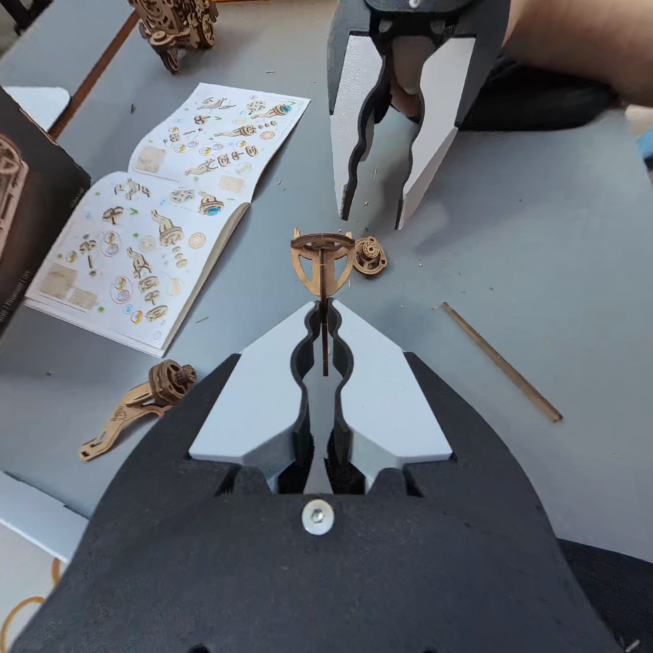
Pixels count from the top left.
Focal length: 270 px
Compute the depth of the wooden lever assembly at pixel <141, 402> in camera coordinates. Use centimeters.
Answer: Approx. 17.1 centimeters
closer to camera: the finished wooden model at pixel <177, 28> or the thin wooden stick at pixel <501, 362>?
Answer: The thin wooden stick
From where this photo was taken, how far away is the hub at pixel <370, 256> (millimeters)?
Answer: Approx. 196 millimeters
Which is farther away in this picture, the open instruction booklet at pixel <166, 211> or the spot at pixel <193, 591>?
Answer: The open instruction booklet at pixel <166, 211>
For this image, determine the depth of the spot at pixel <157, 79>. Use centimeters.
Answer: Approx. 32.9 centimeters
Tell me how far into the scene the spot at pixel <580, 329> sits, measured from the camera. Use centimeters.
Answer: Approx. 18.5 centimeters
